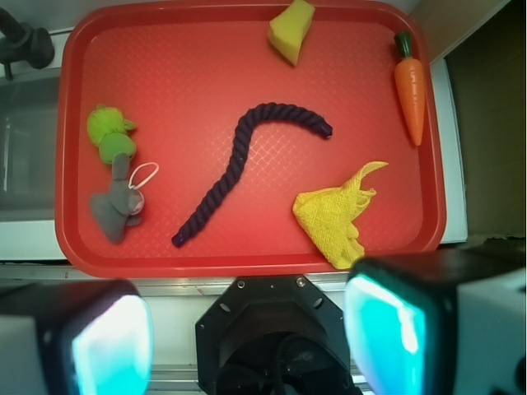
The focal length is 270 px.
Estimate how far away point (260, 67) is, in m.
0.296
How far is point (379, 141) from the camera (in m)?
0.292
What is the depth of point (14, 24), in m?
0.255
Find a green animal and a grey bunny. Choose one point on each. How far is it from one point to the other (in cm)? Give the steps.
Green animal: pixel (111, 136), depth ~ 26.0 cm
Grey bunny: pixel (115, 206), depth ~ 25.6 cm
Gap across the image ~ 6.9 cm
Depth gap = 26.0 - 25.6 = 0.4 cm
Distance = sqrt(gap across the image**2 + depth gap**2) = sqrt(6.9**2 + 0.4**2) = 6.9 cm
